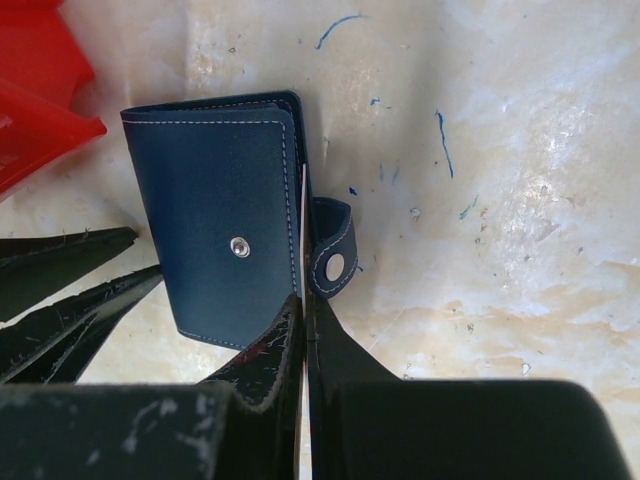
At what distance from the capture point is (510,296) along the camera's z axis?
0.172 m

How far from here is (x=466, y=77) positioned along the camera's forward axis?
14.3 cm

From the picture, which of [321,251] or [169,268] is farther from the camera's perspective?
[169,268]

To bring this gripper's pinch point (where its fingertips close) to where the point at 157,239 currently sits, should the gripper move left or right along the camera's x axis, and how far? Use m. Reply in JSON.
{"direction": "left", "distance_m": 0.069}

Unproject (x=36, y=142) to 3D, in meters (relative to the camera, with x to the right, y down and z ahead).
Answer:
(-0.103, -0.035, 0.155)

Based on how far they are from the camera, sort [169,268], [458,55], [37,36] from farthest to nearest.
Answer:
1. [169,268]
2. [37,36]
3. [458,55]

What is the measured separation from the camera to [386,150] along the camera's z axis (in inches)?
6.32

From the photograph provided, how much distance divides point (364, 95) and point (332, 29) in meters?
0.025

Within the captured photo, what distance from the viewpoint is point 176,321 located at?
0.704 ft

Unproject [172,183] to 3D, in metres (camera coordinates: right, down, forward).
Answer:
(-0.060, -0.023, 0.175)

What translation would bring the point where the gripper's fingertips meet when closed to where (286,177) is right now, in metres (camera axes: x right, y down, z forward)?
(-0.008, -0.044, 0.006)

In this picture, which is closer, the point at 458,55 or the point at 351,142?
the point at 458,55

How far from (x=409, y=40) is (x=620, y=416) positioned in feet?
0.578

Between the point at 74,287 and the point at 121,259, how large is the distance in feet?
0.143

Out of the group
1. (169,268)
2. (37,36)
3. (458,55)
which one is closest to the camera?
(458,55)

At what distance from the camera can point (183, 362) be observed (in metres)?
0.245

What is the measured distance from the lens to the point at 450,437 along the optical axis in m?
0.031

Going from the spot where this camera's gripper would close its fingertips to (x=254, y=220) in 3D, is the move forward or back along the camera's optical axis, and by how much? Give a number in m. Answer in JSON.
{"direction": "forward", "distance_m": 0.019}

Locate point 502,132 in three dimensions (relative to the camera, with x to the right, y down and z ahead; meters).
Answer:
(0.062, -0.037, 0.147)

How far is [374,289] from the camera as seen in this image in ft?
0.617

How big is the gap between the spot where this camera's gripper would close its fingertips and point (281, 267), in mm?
28

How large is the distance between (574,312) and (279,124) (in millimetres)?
133

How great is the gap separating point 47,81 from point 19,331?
91mm

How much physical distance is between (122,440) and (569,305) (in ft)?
0.578

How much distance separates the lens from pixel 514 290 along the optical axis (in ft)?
0.559

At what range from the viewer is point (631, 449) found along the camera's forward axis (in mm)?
187

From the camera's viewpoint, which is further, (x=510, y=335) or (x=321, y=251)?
(x=510, y=335)
